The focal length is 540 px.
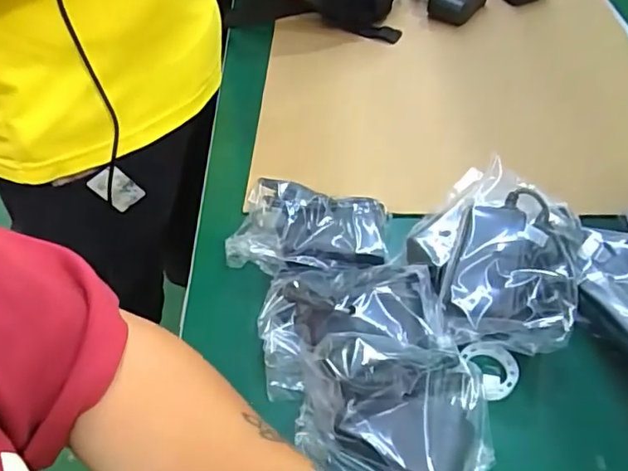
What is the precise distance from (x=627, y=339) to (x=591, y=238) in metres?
0.069

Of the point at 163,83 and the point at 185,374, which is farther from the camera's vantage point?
the point at 163,83

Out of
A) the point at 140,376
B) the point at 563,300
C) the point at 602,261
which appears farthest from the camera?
the point at 602,261

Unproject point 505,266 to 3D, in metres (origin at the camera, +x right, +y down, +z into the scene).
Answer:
(0.116, 0.019, 0.328)

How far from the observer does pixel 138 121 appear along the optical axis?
46.6cm

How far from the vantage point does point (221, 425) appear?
26.4 centimetres

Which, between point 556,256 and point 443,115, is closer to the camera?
point 556,256

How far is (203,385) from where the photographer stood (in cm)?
28.6

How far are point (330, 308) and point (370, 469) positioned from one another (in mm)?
92

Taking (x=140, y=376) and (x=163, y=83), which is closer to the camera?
(x=140, y=376)

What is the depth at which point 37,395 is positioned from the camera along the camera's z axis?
0.816 feet

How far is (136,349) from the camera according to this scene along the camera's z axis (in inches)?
11.68

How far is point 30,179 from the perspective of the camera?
17.73 inches

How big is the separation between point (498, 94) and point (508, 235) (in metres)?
0.315

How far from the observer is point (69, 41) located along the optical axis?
1.317 ft

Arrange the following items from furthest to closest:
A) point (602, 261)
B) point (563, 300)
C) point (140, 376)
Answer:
point (602, 261) → point (563, 300) → point (140, 376)

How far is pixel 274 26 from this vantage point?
63.4 centimetres

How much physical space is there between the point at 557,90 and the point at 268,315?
418 mm

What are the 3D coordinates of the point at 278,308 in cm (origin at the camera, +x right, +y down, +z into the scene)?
(-2.3, 4.6, 34.2)

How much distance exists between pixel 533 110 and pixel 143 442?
0.514m

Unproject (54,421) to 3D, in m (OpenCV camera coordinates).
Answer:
(-0.128, 0.092, 0.262)

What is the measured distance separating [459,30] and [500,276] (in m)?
0.382

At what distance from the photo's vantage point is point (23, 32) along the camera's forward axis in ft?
1.268
